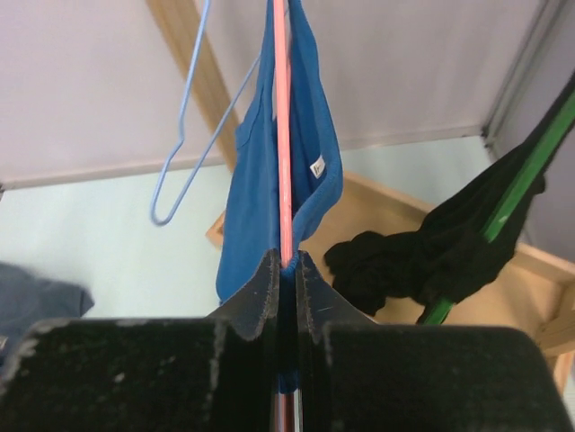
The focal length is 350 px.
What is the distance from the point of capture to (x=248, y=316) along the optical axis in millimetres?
80

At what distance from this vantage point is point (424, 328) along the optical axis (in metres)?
0.034

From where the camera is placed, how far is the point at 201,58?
410 millimetres

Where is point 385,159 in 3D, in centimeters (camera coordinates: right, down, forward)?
(19.4, -12.0, 72.2)

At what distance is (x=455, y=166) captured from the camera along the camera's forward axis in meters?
0.688

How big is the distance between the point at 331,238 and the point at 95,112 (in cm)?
52.4

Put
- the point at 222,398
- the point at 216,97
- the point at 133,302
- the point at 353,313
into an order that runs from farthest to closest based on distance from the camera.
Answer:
1. the point at 133,302
2. the point at 216,97
3. the point at 353,313
4. the point at 222,398

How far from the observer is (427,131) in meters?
0.743

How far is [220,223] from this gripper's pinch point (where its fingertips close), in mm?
510

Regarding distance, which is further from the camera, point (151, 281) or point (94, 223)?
point (94, 223)

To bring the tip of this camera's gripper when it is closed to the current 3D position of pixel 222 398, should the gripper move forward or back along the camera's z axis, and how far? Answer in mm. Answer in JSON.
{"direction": "back", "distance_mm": 113}

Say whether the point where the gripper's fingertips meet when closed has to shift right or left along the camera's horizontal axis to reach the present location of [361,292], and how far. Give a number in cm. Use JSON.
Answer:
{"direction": "right", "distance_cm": 11.3}

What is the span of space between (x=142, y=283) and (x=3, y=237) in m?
0.385

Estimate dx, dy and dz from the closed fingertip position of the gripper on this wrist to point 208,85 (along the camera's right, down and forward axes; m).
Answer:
(-0.103, -0.183, 0.292)

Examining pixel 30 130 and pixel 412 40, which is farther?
pixel 30 130

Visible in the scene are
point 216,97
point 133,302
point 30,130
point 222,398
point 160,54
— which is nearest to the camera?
point 222,398

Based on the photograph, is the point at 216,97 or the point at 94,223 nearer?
the point at 216,97

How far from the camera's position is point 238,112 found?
69.3cm

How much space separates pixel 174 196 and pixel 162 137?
13.0 centimetres

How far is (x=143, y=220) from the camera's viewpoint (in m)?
0.740

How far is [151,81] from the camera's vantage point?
0.628 metres

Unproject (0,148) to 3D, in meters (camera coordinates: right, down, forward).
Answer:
(-0.646, -0.156, 0.770)

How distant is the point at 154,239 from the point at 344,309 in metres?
0.690

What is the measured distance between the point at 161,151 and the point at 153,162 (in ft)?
0.149

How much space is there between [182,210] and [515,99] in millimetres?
681

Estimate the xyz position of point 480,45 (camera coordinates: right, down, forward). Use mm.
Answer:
(314, -287, 578)

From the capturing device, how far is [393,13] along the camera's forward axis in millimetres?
531
